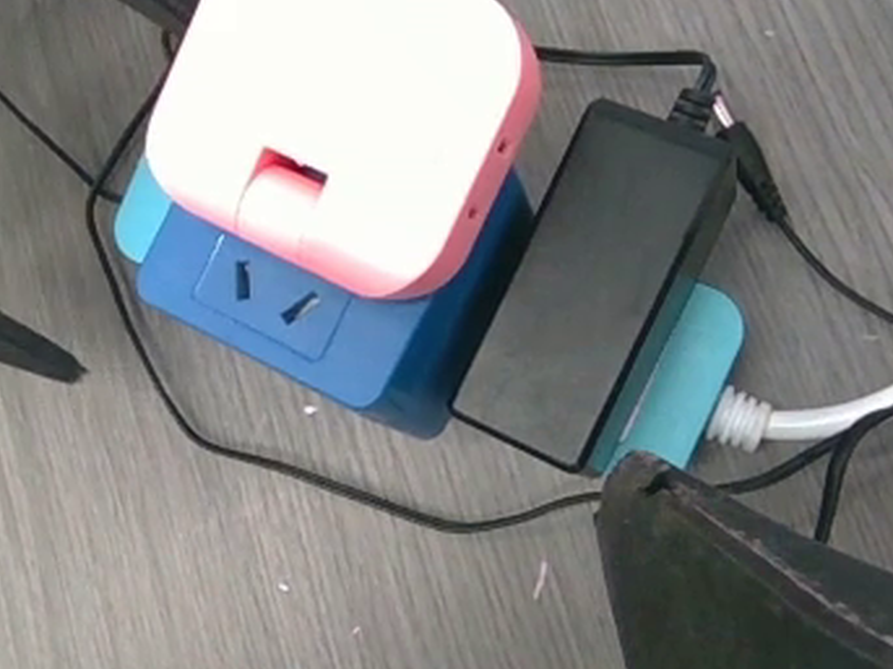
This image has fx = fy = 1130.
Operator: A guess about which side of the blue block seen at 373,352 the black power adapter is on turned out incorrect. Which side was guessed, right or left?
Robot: left
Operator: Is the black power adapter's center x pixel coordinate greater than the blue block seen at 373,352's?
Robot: yes
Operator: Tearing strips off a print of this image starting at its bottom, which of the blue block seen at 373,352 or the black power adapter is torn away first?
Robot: the blue block
